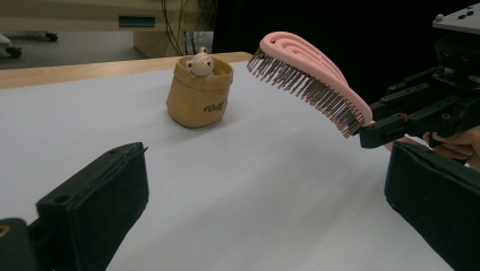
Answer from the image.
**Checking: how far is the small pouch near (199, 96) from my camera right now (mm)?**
Around 309 millimeters.

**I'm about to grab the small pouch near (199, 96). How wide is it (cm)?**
Probably around 7.5 centimeters.

